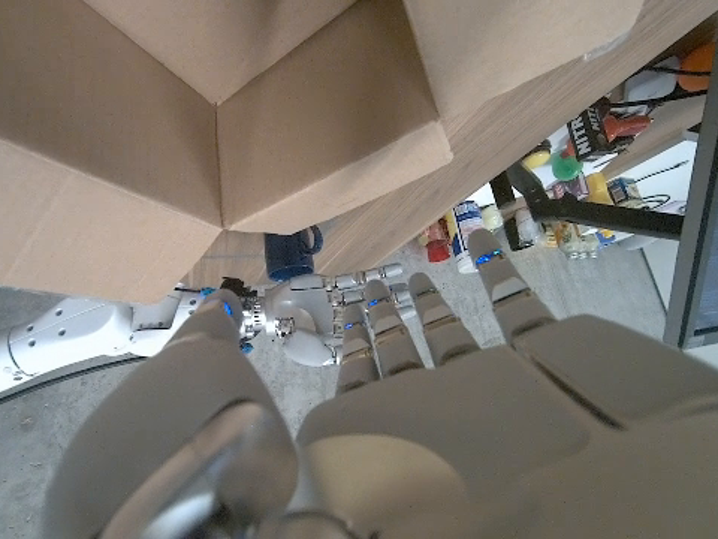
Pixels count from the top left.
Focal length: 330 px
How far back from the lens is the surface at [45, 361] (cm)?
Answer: About 34.3 cm.
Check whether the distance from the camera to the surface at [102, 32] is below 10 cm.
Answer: No.
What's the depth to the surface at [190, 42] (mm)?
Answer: About 276 mm.
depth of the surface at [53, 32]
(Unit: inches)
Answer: About 8.0 in.
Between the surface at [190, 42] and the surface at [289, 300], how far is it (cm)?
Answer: About 27.8 cm.
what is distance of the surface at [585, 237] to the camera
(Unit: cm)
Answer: About 141.7 cm.
